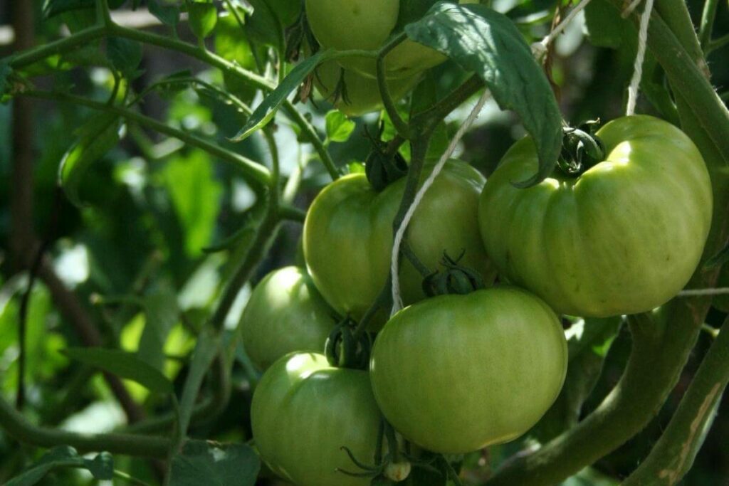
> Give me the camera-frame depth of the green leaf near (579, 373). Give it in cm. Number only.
71.9
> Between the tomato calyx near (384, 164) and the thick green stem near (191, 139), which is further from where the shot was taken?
thick green stem
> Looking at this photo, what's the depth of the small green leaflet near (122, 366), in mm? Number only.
700
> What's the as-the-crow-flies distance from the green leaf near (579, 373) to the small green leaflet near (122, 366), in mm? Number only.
214
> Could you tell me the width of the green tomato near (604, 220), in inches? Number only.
3.1
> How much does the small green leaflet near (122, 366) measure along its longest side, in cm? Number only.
5.0
